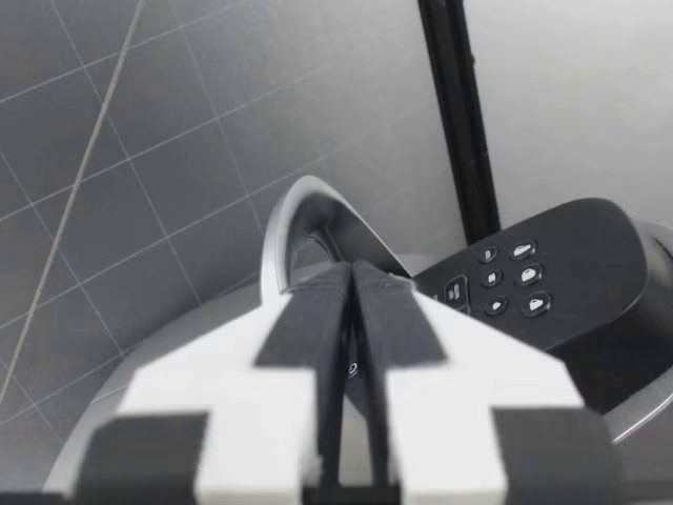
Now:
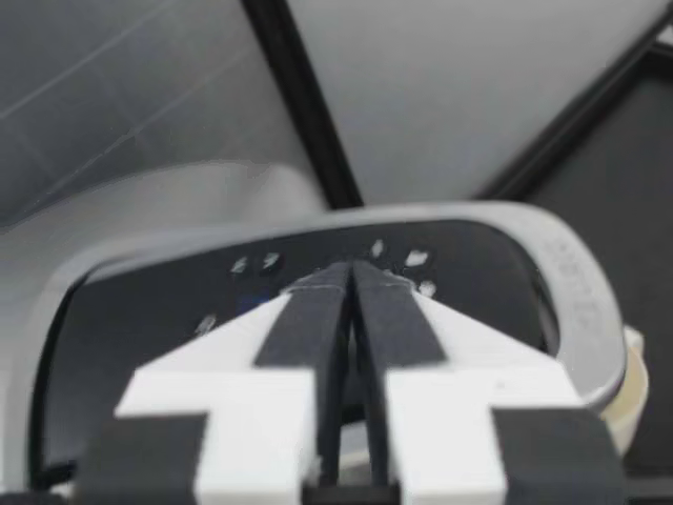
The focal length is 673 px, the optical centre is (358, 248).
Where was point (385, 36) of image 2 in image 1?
[554, 172]
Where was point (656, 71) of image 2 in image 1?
out of view
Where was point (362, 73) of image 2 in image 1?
[531, 202]
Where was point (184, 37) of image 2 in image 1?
[389, 152]
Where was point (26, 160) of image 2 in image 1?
[250, 235]
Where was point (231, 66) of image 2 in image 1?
[421, 182]
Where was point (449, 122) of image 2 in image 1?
hidden
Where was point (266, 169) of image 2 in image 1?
hidden
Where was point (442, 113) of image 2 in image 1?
hidden
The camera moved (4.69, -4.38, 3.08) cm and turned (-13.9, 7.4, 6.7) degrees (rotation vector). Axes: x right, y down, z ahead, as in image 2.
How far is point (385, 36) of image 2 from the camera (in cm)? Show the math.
In image 1: (554, 172)
Lens distortion: small
With the camera's turn undone = (554, 172) rotated by (13.9, -7.4, -6.7) degrees = (451, -15)
Parallax in x = 451 − 385 = 66 px
Pixels from centre = 451 − 358 = 93 px
Depth = (focal length × move right − pixels from centre × move ahead) ÷ parallax = (673 × 4.69 − 93 × 3.08) ÷ 66 = (3156.37 − 286.44) ÷ 66 = 2869.93 ÷ 66 = 43.5 cm
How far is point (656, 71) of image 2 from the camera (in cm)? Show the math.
In image 1: out of view, so can't triangulate
Estimated depth ≈ 68.7 cm
